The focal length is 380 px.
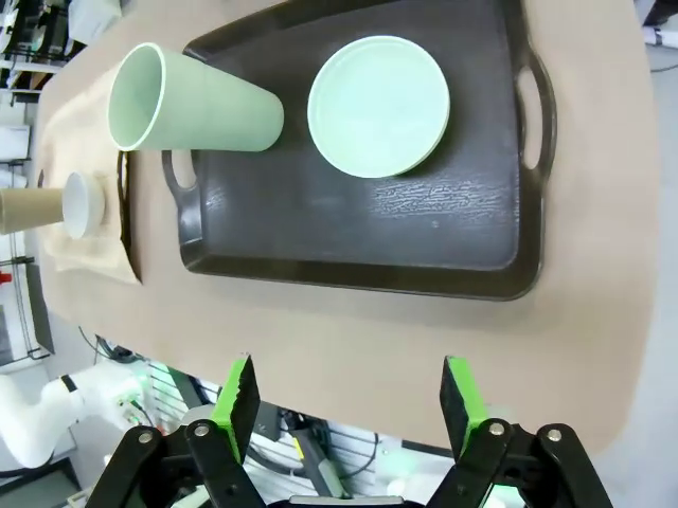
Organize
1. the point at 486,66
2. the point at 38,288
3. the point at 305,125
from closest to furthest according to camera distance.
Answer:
the point at 486,66 → the point at 305,125 → the point at 38,288

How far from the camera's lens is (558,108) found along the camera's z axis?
0.261 meters

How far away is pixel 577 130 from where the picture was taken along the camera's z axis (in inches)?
10.10

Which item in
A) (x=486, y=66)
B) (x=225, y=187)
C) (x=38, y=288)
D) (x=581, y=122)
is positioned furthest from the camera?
(x=38, y=288)

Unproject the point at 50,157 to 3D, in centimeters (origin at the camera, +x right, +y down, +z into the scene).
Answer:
(-64.7, -23.0, 66.4)

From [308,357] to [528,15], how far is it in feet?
1.311

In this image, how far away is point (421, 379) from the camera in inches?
13.75

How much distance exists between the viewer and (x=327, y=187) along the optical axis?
364 millimetres

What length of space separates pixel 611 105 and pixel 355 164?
0.725ft

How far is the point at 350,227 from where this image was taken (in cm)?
35.8

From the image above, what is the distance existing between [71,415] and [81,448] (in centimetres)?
382.3

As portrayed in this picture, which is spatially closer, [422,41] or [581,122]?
[581,122]

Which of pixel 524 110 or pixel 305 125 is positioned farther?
pixel 305 125

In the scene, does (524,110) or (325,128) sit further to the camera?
(325,128)

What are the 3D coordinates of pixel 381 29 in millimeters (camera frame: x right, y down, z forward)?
(38, -215, 314)

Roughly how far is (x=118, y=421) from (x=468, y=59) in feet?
3.318

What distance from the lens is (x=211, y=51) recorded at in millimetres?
405

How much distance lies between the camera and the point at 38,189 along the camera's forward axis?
22.07 inches

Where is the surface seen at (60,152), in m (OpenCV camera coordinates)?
(-0.595, -0.228, 0.645)

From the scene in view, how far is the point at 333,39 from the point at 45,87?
87.2cm

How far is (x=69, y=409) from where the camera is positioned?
67.1 centimetres

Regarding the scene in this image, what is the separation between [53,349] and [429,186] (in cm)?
410.2

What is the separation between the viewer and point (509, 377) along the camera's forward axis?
309mm
